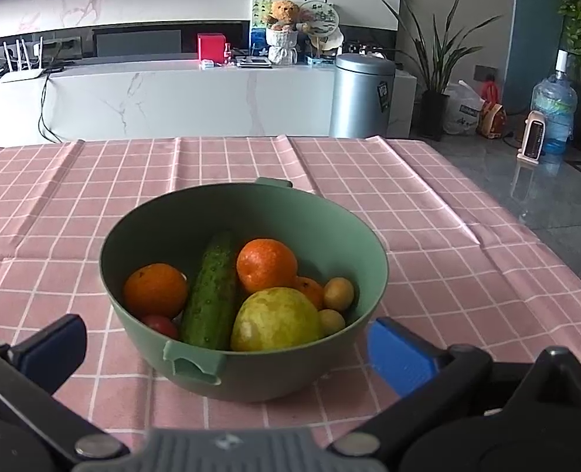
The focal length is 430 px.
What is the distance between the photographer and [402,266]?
431 millimetres

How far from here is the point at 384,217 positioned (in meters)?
0.516

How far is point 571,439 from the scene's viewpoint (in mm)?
55

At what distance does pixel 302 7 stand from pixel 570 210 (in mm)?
1479

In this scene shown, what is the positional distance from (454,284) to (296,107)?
1.574m

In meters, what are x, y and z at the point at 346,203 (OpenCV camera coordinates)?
(0.069, -0.039, 0.541)

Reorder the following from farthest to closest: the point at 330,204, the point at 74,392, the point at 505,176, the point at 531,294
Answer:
the point at 505,176
the point at 531,294
the point at 330,204
the point at 74,392

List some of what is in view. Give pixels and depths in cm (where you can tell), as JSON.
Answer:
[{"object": "yellow-green pear-like fruit", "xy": [275, 321], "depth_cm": 26.9}, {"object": "cucumber", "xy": [210, 298], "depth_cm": 29.7}, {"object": "small red fruit", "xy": [159, 325]}, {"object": "pink checked tablecloth", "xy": [2, 230], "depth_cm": 41.6}, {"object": "TV cabinet", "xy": [177, 101], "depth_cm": 173.4}, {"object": "green bowl", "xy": [370, 288]}]

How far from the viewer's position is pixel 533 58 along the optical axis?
88.24 inches

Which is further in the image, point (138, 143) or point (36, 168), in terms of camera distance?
point (138, 143)

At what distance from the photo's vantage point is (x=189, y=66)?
5.717 feet

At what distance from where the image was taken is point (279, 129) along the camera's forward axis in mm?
1897

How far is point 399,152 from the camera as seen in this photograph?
2.336ft

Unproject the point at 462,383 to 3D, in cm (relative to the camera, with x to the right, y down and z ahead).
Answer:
(3.5, 2.9, 7.9)

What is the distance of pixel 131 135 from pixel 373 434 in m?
1.886

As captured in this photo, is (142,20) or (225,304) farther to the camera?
(142,20)

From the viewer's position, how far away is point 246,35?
6.239 ft

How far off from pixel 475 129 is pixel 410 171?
1832 millimetres
